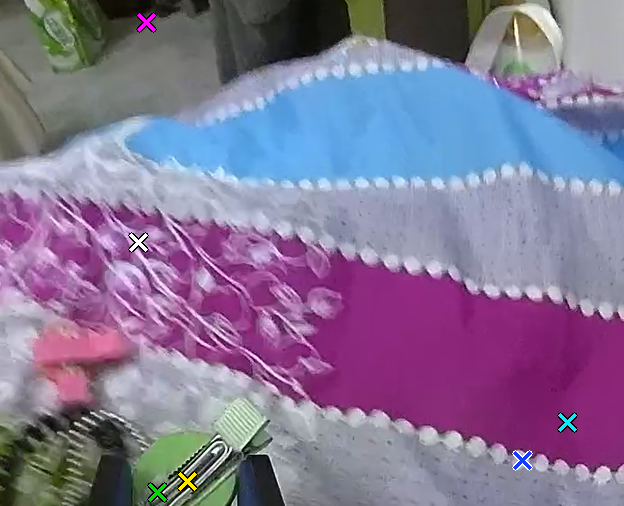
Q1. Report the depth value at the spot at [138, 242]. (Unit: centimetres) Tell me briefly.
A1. 23.3 cm or so.

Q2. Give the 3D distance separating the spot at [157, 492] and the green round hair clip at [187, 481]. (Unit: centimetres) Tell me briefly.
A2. They're about 0.7 cm apart.

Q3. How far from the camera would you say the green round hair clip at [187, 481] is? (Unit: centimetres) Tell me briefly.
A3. It's about 11.3 cm away.

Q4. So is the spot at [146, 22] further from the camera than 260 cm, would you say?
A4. no

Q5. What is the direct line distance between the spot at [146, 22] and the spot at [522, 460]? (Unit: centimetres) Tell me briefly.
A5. 159.8 cm

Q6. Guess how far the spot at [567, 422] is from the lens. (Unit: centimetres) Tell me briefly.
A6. I'd say 17.8 cm.

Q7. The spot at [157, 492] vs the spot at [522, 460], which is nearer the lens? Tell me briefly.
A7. Should be the spot at [157, 492].

